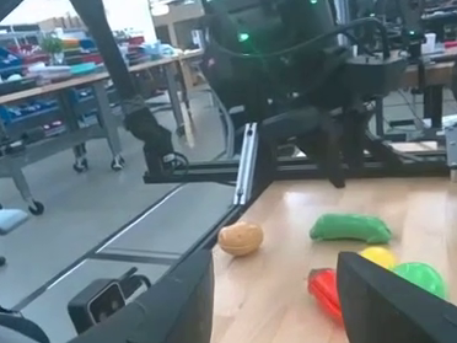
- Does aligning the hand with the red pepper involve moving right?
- yes
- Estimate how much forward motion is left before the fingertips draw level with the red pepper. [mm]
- 222 mm
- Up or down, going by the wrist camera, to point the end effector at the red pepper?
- down
